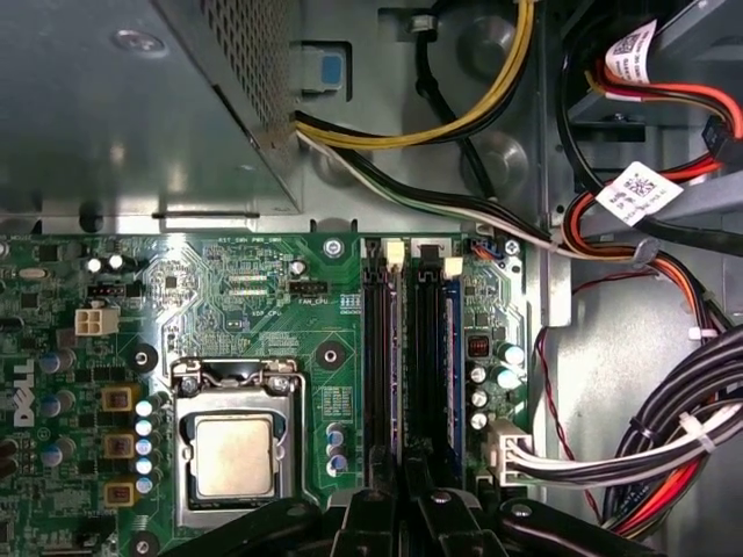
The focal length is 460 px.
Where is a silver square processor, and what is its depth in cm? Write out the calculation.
Location: (233, 446)
Endpoints: (232, 416), (232, 498)
Span in the image = 498 − 416 = 82 px
Physical span ≈ 3.3 cm
Depth = focal length × physical span ÷ span in the image = 460 × 3.3 ÷ 82 = 18.5 cm
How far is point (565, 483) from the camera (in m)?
0.150
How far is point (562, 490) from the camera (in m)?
0.201
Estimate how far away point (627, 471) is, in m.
0.139
